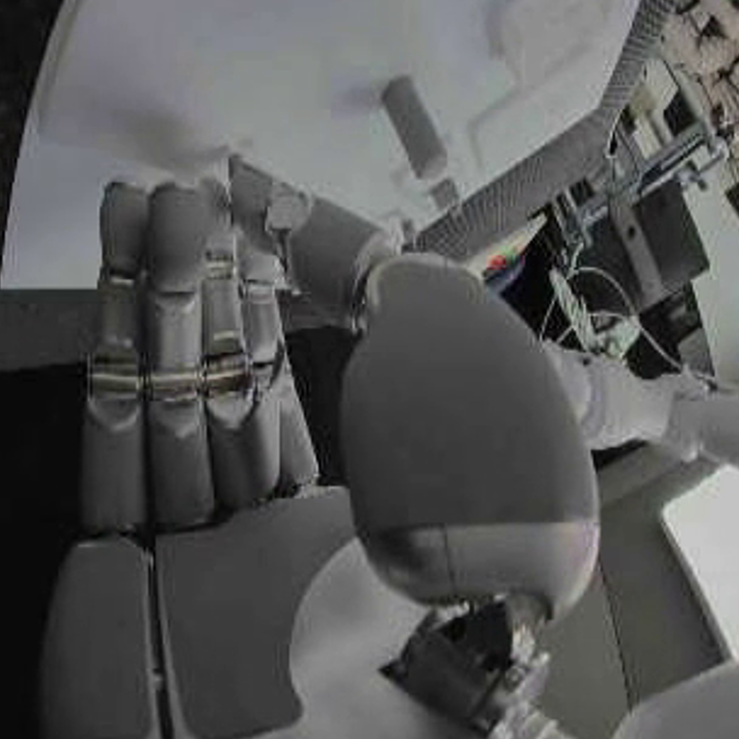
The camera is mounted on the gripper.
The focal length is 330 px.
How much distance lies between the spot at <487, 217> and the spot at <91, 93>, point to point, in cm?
52.4 centimetres.
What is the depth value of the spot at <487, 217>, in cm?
48.5 centimetres.
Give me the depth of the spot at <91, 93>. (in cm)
6.1 centimetres.
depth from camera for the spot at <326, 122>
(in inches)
5.5 inches.
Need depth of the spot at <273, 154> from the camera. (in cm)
14.1 centimetres.
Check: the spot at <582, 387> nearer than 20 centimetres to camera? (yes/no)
No.
